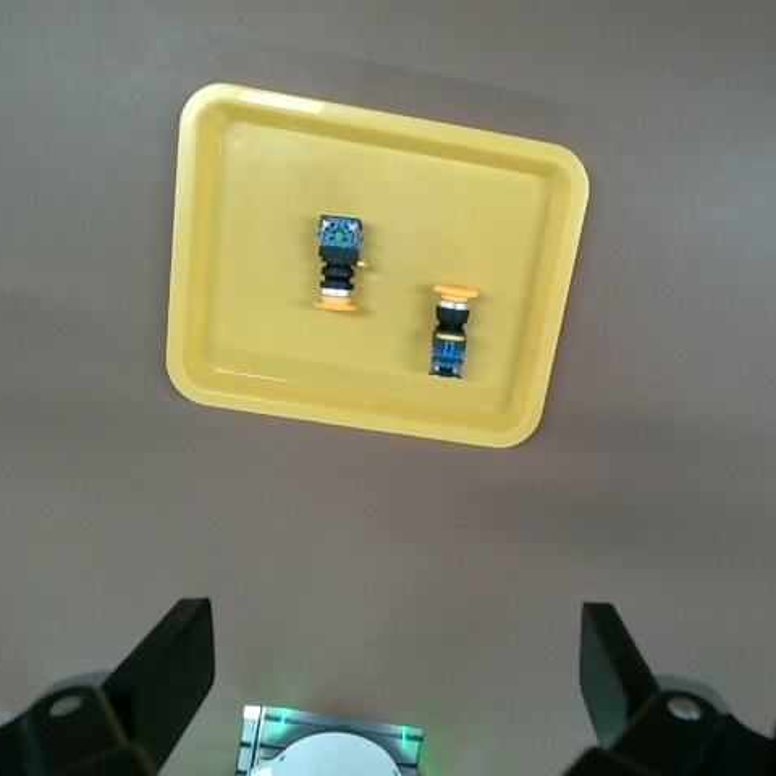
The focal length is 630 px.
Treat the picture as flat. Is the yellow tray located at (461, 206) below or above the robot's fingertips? In the picture, the yellow tray located at (461, 206) is above the robot's fingertips.
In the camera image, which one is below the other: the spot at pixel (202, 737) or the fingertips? In the camera image, the spot at pixel (202, 737) is below the fingertips.
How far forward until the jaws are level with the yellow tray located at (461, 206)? For the fingertips to be even with the yellow tray, the arm must advance 0.40 meters.
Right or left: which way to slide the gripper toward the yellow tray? Aligning the TCP with the yellow tray requires a shift to the right.
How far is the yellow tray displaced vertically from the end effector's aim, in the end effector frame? In the end effector frame, the vertical misalignment between the approach axis and the yellow tray is 0.17 meters up.
